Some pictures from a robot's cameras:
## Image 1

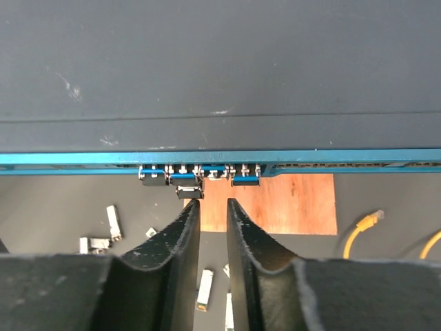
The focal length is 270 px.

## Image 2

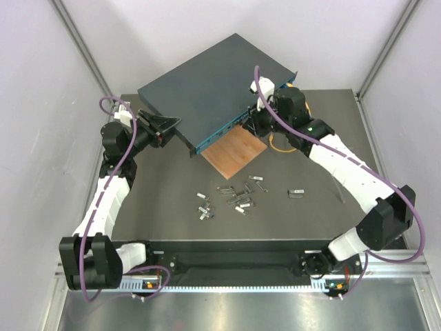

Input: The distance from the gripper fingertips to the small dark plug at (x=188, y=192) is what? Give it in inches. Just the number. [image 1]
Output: 0.7
